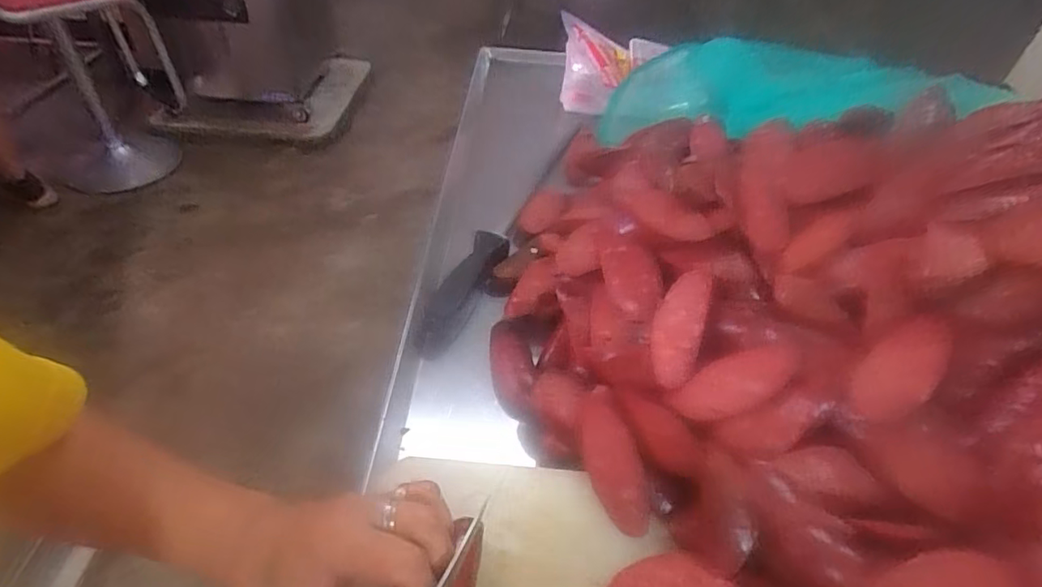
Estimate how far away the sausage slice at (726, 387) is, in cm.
36.9
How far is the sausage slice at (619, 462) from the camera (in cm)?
38.2
